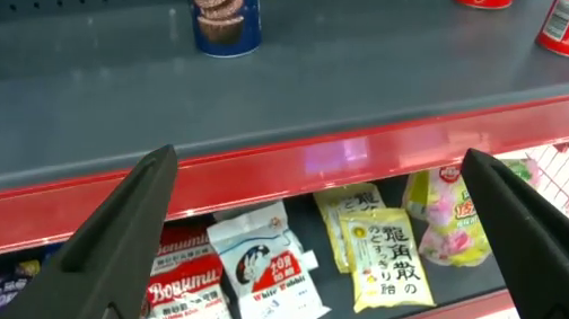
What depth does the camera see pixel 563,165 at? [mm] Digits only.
588
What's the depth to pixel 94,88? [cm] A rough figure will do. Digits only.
33
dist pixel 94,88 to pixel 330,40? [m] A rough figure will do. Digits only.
0.23
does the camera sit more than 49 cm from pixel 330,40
nope
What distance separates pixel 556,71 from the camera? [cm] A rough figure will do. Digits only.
32
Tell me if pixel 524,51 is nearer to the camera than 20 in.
yep
